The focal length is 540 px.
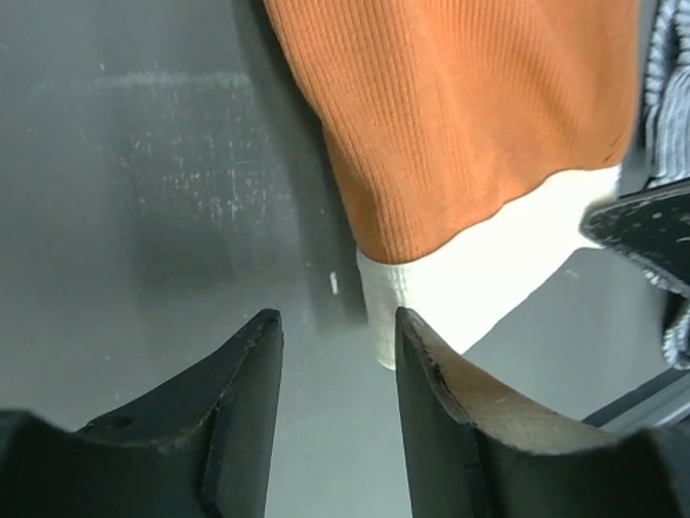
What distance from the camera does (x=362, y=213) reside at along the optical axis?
0.499 ft

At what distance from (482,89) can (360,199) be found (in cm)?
5.8

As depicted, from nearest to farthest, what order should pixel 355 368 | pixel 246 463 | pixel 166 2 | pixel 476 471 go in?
pixel 476 471
pixel 246 463
pixel 166 2
pixel 355 368

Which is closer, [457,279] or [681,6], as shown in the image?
[457,279]

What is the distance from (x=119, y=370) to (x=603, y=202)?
0.185 meters

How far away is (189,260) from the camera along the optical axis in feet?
0.481

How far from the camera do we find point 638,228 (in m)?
0.204

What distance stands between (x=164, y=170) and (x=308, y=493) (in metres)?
0.128

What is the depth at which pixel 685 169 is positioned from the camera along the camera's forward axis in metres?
0.260

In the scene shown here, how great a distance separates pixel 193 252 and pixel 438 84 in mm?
82

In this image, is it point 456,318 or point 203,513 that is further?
point 456,318

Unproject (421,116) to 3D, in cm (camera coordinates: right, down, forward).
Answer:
(2.1, -3.9, 14.8)

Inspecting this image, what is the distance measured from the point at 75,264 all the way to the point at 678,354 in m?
0.352

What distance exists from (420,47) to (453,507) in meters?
0.115

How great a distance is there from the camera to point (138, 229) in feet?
0.448

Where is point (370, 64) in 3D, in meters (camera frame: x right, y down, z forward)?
(0.007, -0.051, 0.141)

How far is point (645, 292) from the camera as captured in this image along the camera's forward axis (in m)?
0.303

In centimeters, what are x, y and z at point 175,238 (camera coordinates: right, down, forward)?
(-4.5, -0.6, 14.3)

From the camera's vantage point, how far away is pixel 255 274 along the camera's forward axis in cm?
16.0

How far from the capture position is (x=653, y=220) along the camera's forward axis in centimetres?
20.0

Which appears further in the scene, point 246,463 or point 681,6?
point 681,6

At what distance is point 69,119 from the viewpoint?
0.398 ft

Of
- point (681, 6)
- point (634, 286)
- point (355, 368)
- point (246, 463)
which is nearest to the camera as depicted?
point (246, 463)
